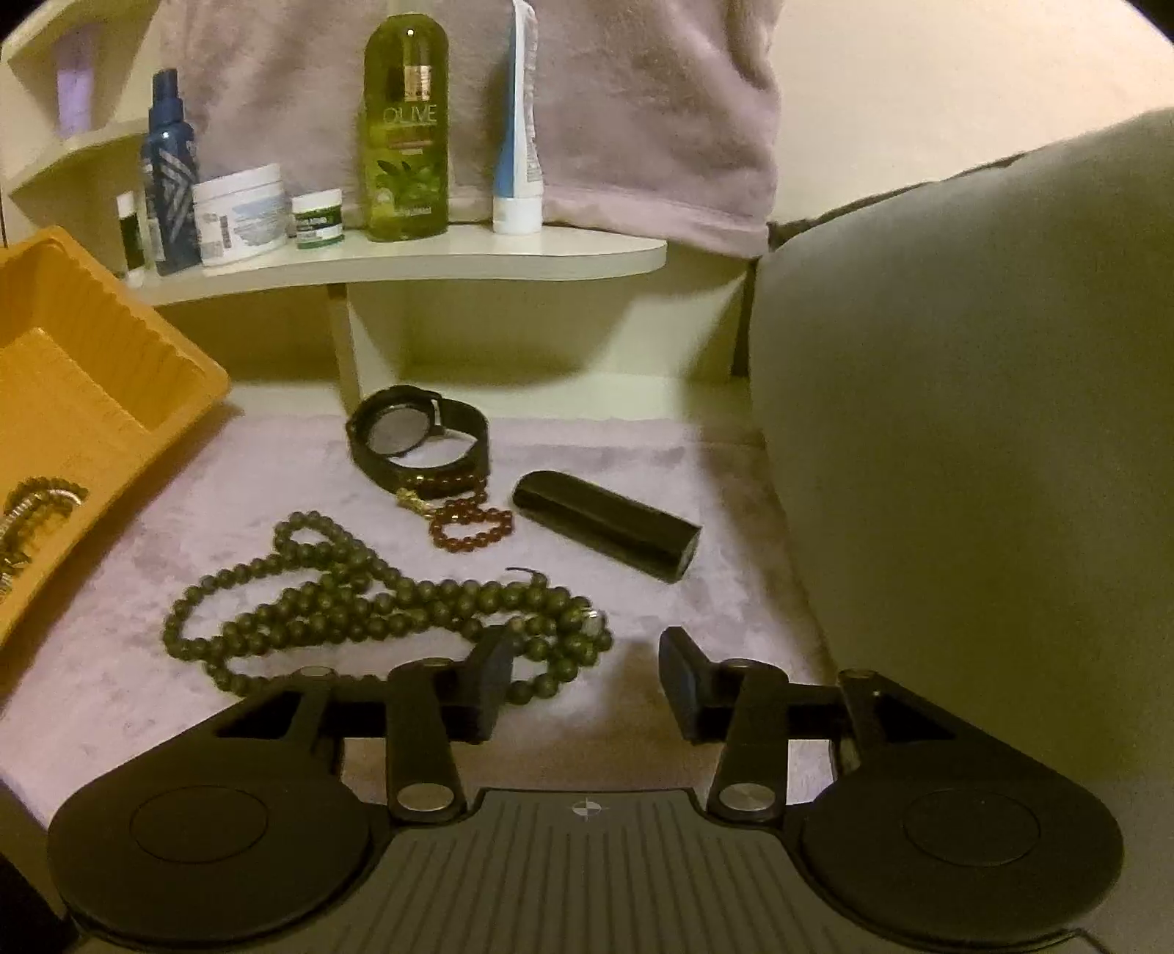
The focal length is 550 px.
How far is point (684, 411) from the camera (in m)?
0.33
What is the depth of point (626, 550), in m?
0.21
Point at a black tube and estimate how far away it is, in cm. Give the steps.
Pixel: (604, 524)
Endpoints: (519, 480), (692, 558)
Size in pixels = √((692 − 519)² + (558 − 480)²) = 190 px
True size ≈ 7.9 cm
Depth = focal length × true size / size in pixels = 550 × 7.9 / 190 = 22.9 cm
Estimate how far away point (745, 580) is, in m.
0.21
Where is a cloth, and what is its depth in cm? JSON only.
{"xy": [219, 513], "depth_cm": 23.1}
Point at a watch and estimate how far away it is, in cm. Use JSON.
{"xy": [419, 434], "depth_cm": 27.0}
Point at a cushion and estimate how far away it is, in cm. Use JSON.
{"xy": [954, 439], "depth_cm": 12.7}
